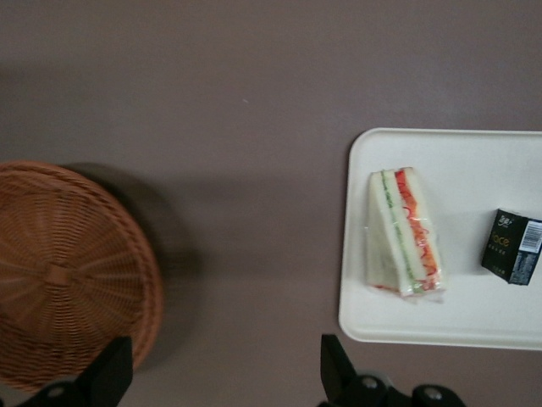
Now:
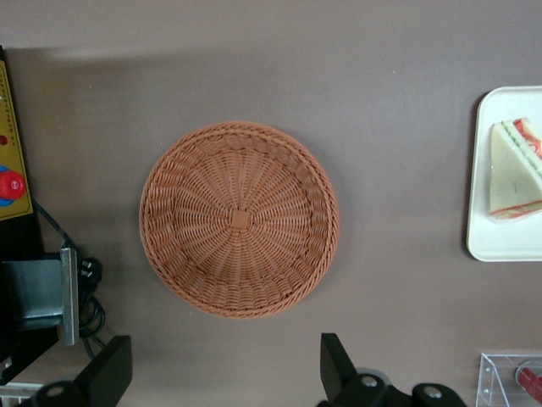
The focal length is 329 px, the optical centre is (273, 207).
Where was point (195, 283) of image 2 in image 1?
[5, 347]
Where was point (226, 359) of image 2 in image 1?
out of view
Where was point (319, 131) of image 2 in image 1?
[156, 171]
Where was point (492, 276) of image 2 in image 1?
[373, 356]
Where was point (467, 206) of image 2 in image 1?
[340, 272]
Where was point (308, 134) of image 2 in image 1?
[142, 175]
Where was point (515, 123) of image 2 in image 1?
[397, 174]
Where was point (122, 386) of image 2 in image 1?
on the gripper
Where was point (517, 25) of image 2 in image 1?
[398, 50]
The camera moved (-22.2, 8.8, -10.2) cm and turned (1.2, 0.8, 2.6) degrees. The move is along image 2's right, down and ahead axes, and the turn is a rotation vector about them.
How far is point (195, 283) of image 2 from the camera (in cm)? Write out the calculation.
Match in image 1: (5, 347)
Lens distortion: small
Without the rotation = (5, 347) rotated by (-1.2, -0.8, -2.6) degrees = (2, 369)
Parallax in x = 2 − 195 = -193 px
Pixels from centre = 2 − 273 = -271 px
Depth = (focal length × move right − pixels from centre × move ahead) / parallax = (329 × (-22.2) − (-271) × (-10.2)) / (-193) = (-7303.8 − 2764.2) / (-193) = -10068 / (-193) = 52.2 cm
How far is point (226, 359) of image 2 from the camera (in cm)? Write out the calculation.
Match in image 1: out of view, so can't triangulate
Depth ≈ 57.7 cm
